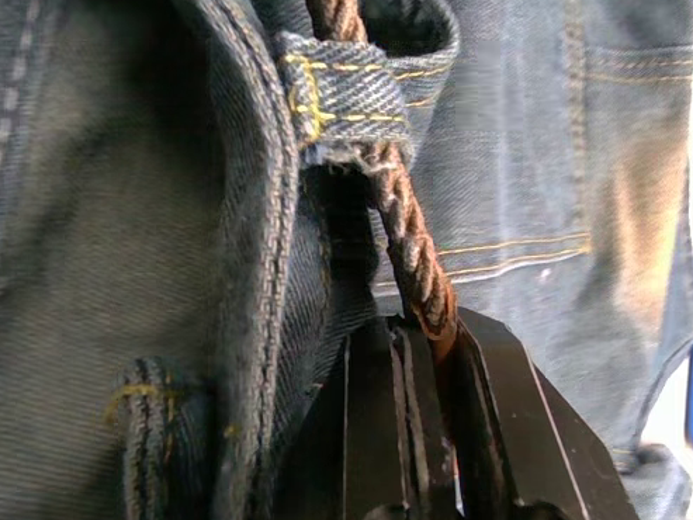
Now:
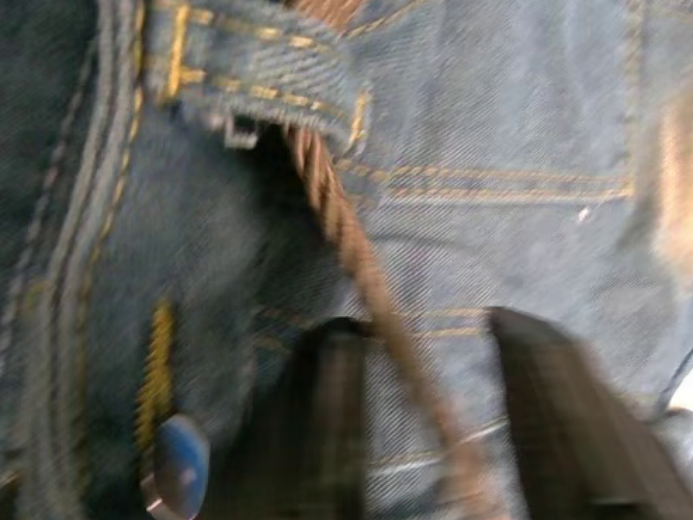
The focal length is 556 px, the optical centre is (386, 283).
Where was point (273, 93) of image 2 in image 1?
moved
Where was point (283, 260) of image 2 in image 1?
moved
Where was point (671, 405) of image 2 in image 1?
[642, 443]
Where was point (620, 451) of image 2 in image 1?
on the gripper
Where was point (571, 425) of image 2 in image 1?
on the gripper
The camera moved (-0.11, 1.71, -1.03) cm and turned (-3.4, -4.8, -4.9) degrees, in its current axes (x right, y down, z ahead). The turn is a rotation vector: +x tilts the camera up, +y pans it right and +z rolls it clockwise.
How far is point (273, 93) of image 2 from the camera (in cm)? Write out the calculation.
In image 1: it moved, so can't triangulate
Depth: about 8.0 cm
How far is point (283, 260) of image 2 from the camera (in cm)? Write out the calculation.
In image 1: it moved, so can't triangulate
Depth: about 10.5 cm
